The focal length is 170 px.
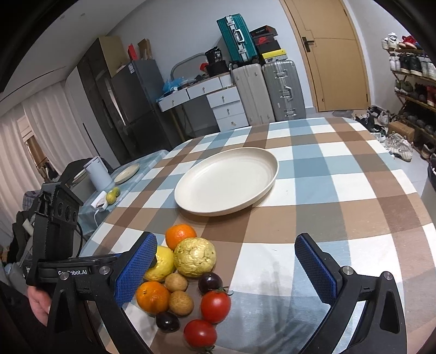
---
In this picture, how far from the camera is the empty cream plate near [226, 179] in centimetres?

about 32.8 cm

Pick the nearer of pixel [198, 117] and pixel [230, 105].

pixel [230, 105]

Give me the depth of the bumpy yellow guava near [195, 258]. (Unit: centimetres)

about 16.1 cm

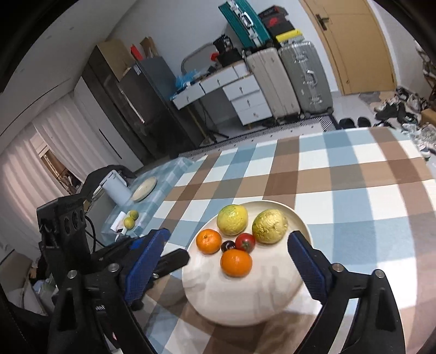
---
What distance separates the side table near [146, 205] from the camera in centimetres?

about 78.1 cm

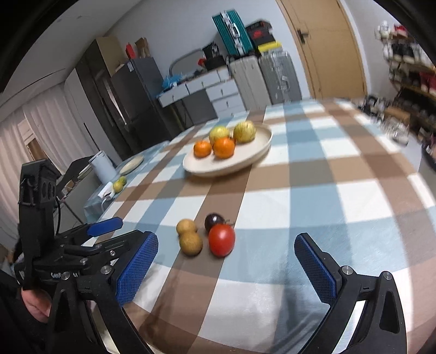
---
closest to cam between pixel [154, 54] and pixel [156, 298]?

pixel [156, 298]

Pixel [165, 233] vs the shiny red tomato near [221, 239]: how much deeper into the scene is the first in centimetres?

about 7.3 cm

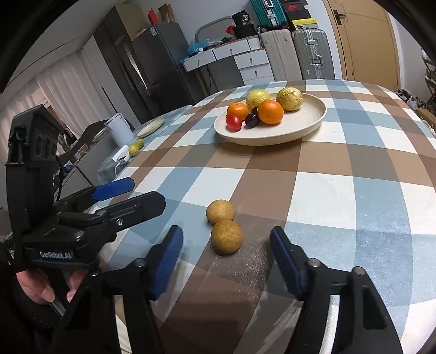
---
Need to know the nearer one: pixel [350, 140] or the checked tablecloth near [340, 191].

the checked tablecloth near [340, 191]

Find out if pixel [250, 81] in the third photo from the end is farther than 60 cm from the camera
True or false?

true

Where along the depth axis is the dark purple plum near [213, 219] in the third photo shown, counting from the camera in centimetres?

about 19.1 cm

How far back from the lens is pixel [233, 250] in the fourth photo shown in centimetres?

about 12.7 cm

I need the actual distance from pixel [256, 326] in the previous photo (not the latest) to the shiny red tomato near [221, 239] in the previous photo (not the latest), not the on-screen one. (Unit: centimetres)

about 9.3 cm

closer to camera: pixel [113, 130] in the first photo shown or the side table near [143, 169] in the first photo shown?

the side table near [143, 169] in the first photo shown

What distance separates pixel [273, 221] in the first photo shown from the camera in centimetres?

about 21.5 cm

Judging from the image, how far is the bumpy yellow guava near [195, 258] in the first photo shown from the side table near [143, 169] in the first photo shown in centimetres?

about 84.6 cm

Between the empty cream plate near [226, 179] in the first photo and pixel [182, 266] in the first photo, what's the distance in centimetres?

about 20.0 cm

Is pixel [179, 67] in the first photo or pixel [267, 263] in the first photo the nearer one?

pixel [267, 263] in the first photo

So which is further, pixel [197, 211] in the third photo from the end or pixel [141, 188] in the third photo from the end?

pixel [141, 188] in the third photo from the end

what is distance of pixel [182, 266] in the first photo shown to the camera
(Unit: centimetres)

about 16.2 cm

